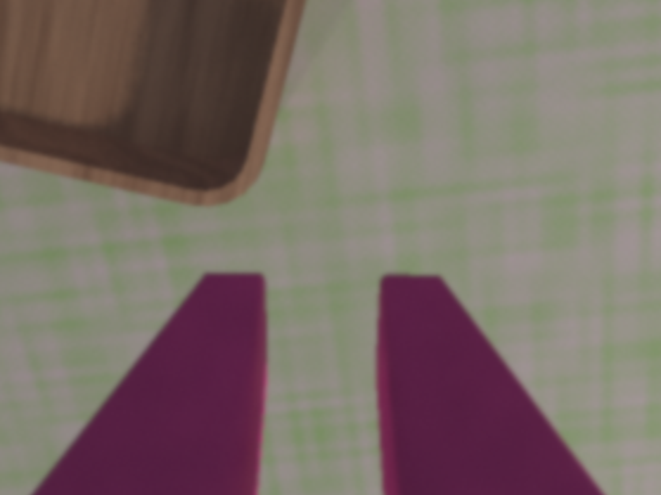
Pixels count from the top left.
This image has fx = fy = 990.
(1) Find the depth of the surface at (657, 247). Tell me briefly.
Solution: The surface at (657, 247) sits 21.2 cm from the camera.
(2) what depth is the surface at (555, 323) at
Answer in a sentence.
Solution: Along the camera's viewing axis, the surface at (555, 323) is 22.1 cm out.
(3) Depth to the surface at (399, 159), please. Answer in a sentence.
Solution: The image puts the surface at (399, 159) at a depth of 20.2 cm.
